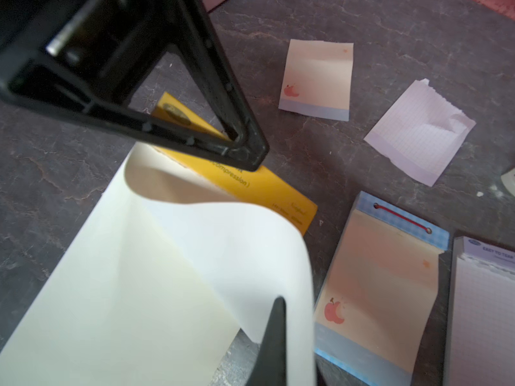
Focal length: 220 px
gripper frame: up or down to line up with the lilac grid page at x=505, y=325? Down.
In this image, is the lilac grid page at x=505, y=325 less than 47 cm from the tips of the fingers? Yes.
